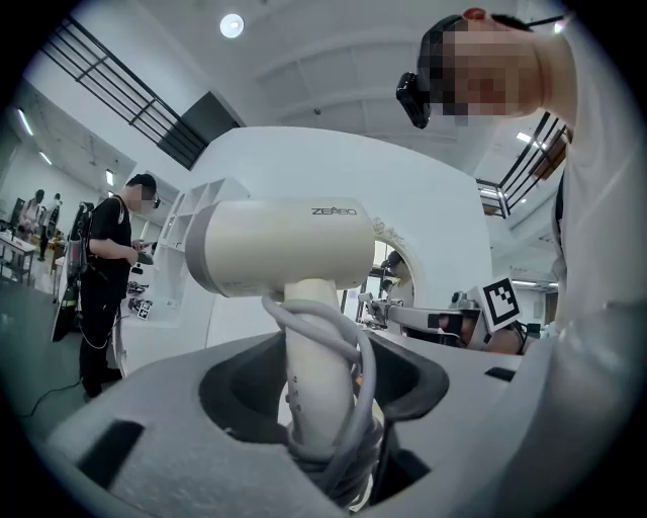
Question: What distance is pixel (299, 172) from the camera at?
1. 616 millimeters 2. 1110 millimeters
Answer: 2

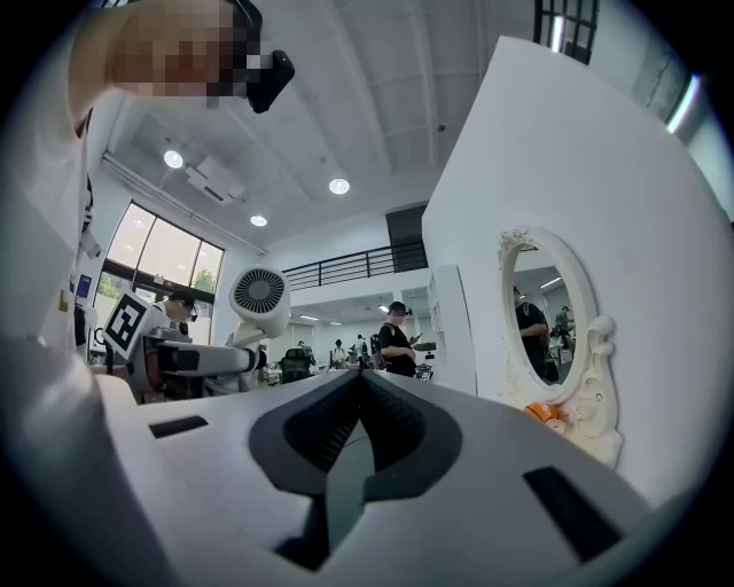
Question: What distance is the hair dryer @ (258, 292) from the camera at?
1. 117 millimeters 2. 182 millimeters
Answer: 2

